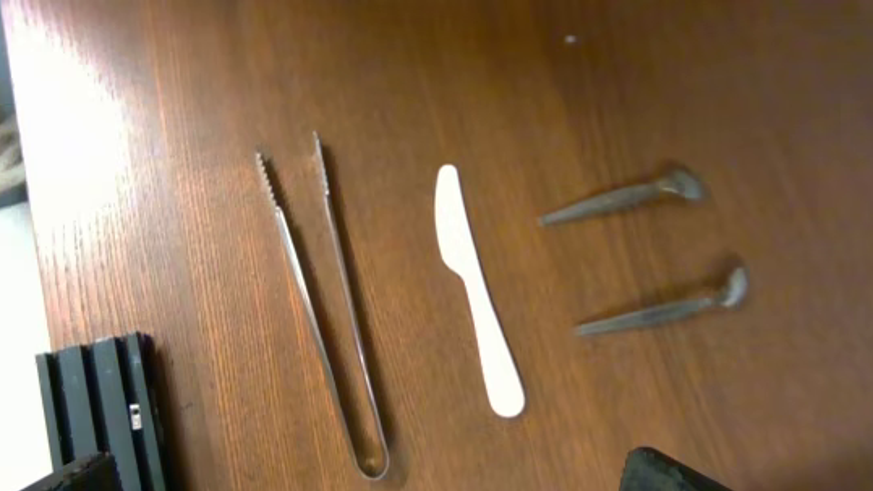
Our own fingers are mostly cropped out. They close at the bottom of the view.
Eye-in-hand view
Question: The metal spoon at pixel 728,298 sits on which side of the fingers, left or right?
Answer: Right.

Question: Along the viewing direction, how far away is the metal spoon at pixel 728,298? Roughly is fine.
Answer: 36 centimeters.

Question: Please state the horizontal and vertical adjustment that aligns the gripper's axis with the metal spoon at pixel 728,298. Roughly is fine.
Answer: Right by 25 centimeters, then down by 9 centimeters.

